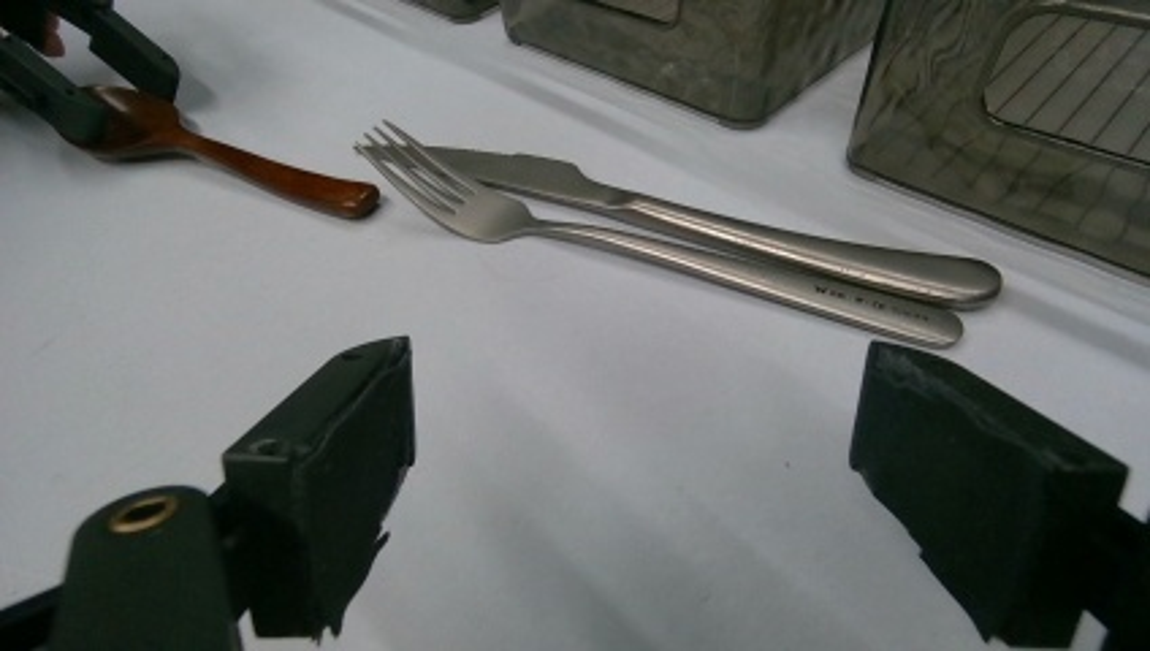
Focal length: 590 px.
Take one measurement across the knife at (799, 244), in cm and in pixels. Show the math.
Physical size ≈ 18.9 cm
Endpoints: (441, 159), (1000, 292)
Size in the image = √((1000 − 441)² + (292 − 159)²) = 575 px
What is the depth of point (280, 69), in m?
0.31
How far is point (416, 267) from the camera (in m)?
0.20
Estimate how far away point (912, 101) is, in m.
0.17
